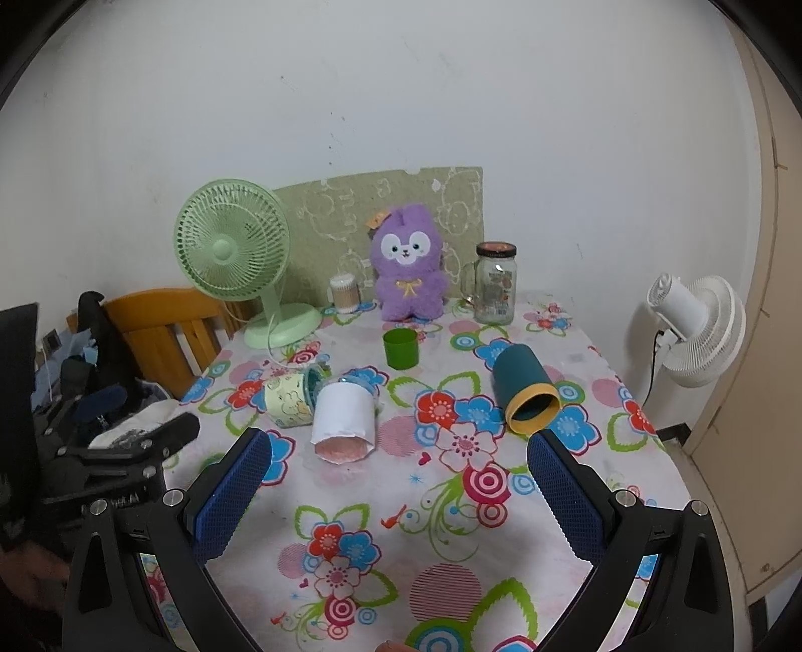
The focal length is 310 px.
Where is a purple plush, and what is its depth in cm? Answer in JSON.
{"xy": [407, 243], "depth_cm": 54.9}
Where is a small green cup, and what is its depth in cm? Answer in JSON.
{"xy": [399, 340], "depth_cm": 47.9}
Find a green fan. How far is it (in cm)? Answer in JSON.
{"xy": [232, 231], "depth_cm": 40.6}
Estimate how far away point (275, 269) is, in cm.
47.6
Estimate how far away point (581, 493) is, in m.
0.068
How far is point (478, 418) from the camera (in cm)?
35.2
